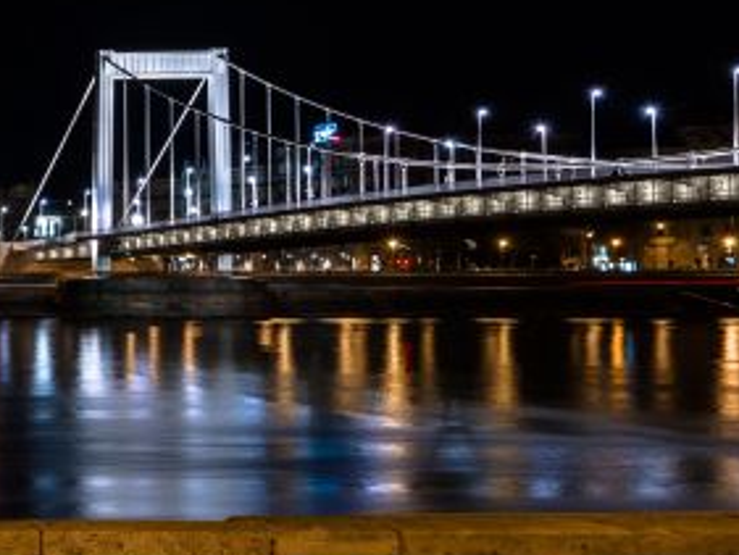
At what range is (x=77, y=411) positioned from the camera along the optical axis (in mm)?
23991

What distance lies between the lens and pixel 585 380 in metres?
29.4

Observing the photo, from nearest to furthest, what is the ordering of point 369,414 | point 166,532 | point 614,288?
point 166,532 < point 369,414 < point 614,288

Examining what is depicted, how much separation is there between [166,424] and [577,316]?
3852 centimetres

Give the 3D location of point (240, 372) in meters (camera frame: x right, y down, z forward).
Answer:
(-2.34, 1.72, 32.26)

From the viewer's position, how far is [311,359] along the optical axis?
36.3m

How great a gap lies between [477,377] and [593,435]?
9.98 metres

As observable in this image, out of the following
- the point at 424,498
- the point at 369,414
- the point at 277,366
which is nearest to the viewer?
the point at 424,498

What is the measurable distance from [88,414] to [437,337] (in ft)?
72.8

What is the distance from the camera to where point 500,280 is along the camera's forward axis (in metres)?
77.0

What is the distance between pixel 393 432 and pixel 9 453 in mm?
4507

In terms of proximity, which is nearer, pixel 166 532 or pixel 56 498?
pixel 166 532

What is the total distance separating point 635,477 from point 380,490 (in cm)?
254

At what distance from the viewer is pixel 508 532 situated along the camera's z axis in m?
8.40

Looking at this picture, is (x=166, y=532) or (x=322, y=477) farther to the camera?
(x=322, y=477)

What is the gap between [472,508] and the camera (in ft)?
46.4

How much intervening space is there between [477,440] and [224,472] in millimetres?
3926

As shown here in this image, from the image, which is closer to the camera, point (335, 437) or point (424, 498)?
point (424, 498)

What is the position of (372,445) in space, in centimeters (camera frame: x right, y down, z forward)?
(3, 183, 1923)

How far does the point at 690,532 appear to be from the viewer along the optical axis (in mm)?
8346

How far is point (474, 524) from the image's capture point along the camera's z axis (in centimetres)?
853

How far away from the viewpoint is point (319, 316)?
62662 mm

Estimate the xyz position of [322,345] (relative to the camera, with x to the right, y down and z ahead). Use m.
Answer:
(-1.11, 1.61, 41.73)
